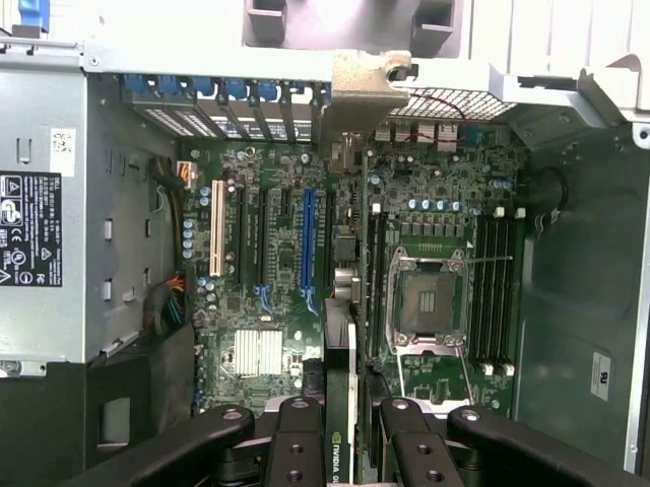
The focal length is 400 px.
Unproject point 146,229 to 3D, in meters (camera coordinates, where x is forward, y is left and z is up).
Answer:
(0.309, 0.138, 0.014)

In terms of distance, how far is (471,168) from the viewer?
0.375m

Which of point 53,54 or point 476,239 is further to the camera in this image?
point 476,239

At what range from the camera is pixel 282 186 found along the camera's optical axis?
1.214 ft

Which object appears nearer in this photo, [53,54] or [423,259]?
[53,54]

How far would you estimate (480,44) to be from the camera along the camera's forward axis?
0.390 m

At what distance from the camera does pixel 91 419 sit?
23.2 centimetres

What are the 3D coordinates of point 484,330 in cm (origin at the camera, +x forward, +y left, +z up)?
(38.2, -15.4, -7.9)

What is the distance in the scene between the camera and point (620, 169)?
0.255 meters

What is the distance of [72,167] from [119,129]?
0.162 feet

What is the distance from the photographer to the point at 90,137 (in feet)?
0.734

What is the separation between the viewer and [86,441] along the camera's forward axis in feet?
0.754

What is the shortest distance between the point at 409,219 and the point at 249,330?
182mm

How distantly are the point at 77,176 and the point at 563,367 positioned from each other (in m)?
0.366

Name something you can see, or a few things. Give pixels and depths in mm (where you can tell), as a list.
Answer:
- CPU socket [424, 300]: 378 mm
- gpu [340, 336]

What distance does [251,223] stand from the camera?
369 mm

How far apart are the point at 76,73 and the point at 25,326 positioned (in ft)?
0.473

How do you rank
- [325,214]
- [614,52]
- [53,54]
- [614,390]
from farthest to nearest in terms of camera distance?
[614,52] > [325,214] > [614,390] > [53,54]
